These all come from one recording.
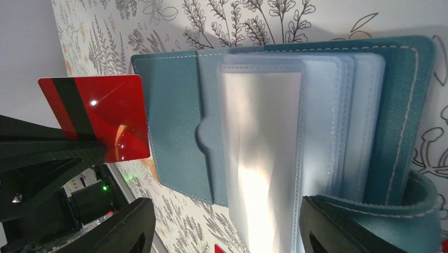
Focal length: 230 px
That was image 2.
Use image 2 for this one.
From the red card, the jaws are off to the right as seen in the photo.
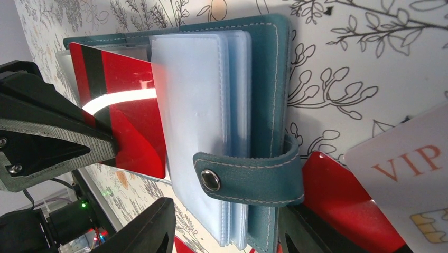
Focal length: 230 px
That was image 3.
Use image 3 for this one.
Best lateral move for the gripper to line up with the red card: left.
